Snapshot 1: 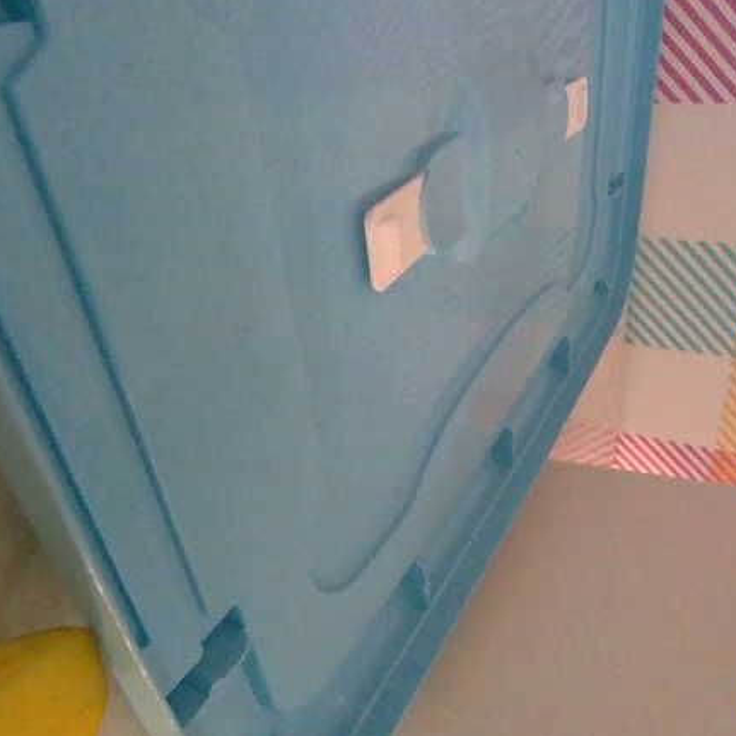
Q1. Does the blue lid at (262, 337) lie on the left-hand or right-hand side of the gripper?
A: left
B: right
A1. A

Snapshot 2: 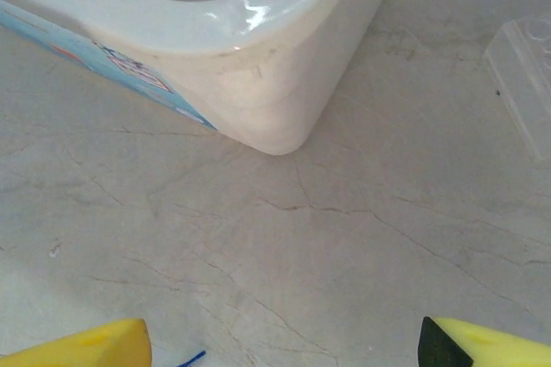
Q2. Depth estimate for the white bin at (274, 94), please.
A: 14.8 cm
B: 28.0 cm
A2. A

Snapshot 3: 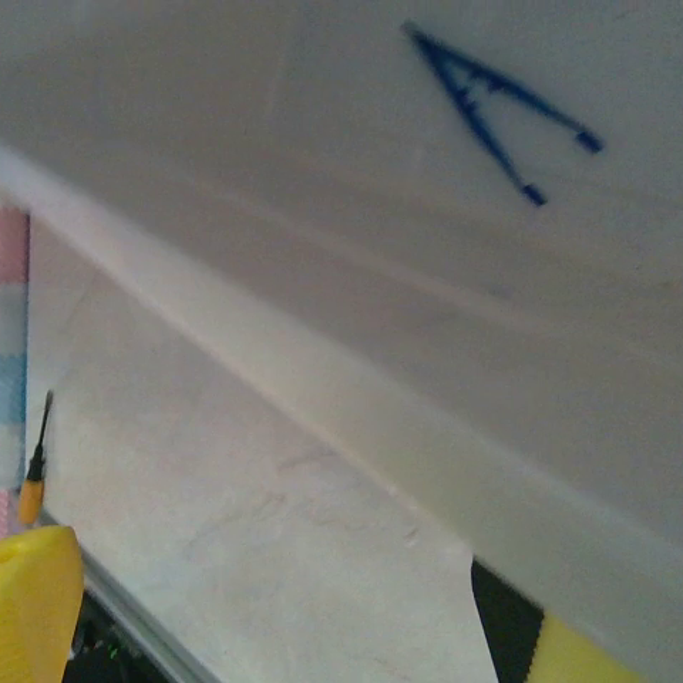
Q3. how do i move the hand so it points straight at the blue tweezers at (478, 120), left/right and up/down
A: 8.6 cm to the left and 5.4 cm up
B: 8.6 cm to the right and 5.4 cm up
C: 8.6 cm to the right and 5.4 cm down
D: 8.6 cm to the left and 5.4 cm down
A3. B

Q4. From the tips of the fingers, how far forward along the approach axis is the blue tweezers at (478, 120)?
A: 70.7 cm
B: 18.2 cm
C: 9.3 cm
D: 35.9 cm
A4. B

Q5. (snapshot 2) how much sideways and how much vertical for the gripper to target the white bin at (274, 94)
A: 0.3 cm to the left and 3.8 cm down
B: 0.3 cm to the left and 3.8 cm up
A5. B

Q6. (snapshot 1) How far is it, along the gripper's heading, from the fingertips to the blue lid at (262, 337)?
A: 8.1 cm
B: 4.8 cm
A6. B

